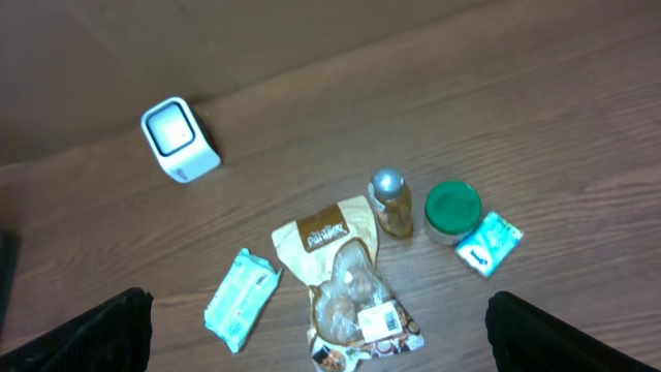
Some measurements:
Q: Give your best guess for how wide the teal wipes packet at (249,284) is.
A: 7.2 cm, roughly.
Q: If I drew a straight line from the green-lidded jar at (452,206) to the teal wipes packet at (249,284), how long would it be?
A: I'd say 30.6 cm.
Q: whats closer to the camera the teal wipes packet at (249,284) or the green-lidded jar at (452,206)
A: Should be the green-lidded jar.
